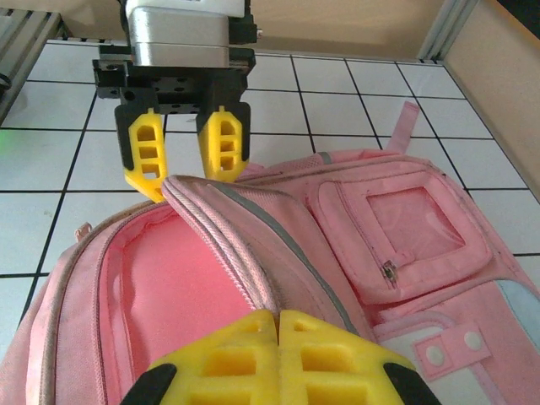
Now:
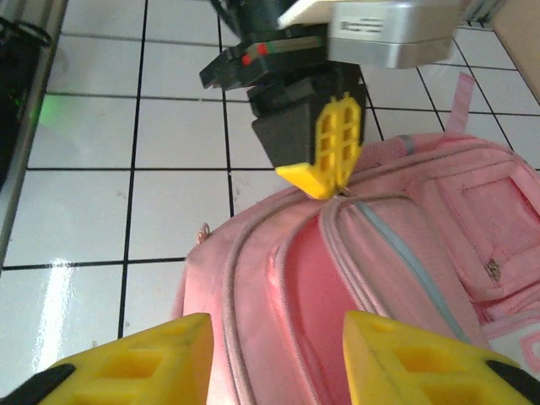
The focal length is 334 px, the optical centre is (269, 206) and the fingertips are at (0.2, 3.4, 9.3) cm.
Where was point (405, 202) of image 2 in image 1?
[282, 195]
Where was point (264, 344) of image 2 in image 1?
[84, 326]
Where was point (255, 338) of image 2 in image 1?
[76, 319]
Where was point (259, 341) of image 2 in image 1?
[80, 322]
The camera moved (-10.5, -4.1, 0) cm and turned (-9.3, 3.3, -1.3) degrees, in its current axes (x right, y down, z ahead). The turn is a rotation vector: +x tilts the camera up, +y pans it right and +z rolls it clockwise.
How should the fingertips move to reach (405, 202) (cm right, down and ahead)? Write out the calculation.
Match in image 1: (282, 195)
Lens distortion: small
With the camera's turn undone = (282, 195) rotated by (9.3, -3.3, 1.3) degrees = (264, 140)
Disparity in x = 264 - 405 = -141 px
Pixels from centre = 264 - 269 = -5 px
Depth = (focal length * move right - pixels from centre * move ahead) / disparity = (334 * (-10.5) - (-5) * 0) / (-141) = (-3507 - 0) / (-141) = -3507 / (-141) = 24.9 cm
Right of the camera = (x - centre x) * depth / focal length = (405 - 269) * 24.9 / 334 = 10.1 cm
Down from the camera = (y - centre y) * depth / focal length = (202 - 206) * 24.9 / 334 = -0.3 cm
Offset = (right, down, depth) - fingertips = (10.1, -0.3, 24.9) - (0.2, 3.4, 9.3) = (9.9, -3.7, 15.6) cm
Would the fingertips close on that exact spot? no
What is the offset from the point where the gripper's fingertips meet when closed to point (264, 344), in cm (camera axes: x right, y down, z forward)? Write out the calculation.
Match in image 1: (84, 326)
Lens distortion: small
With the camera's turn undone = (84, 326) rotated by (9.3, -3.3, 1.3) degrees = (65, 266)
Disparity in x = 65 - 264 = -199 px
Pixels from centre = 65 - 269 = -204 px
Depth = (focal length * move right - pixels from centre * move ahead) / disparity = (334 * (-10.5) - (-204) * 0) / (-199) = (-3507 - 0) / (-199) = -3507 / (-199) = 17.6 cm
Right of the camera = (x - centre x) * depth / focal length = (264 - 269) * 17.6 / 334 = -0.3 cm
Down from the camera = (y - centre y) * depth / focal length = (344 - 206) * 17.6 / 334 = 7.3 cm
Offset = (right, down, depth) - fingertips = (-0.3, 7.3, 17.6) - (0.2, 3.4, 9.3) = (-0.5, 3.9, 8.3) cm
Would the fingertips close on that exact spot? no
